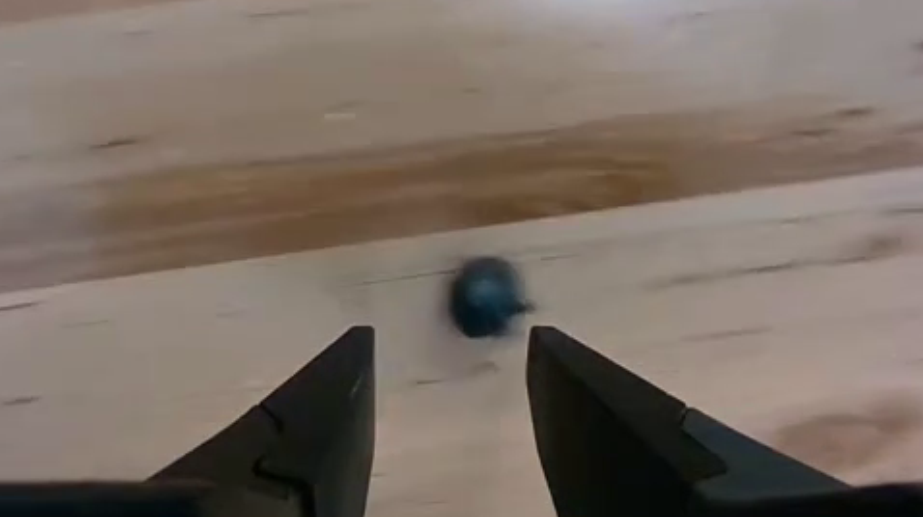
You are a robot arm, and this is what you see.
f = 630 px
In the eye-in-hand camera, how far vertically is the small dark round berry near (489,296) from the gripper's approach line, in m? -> Estimate: 0.007 m up.
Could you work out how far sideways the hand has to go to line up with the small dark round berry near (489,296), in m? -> It's 0.006 m to the right.
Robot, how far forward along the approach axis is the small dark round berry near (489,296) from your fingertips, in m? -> That'd be 0.011 m.
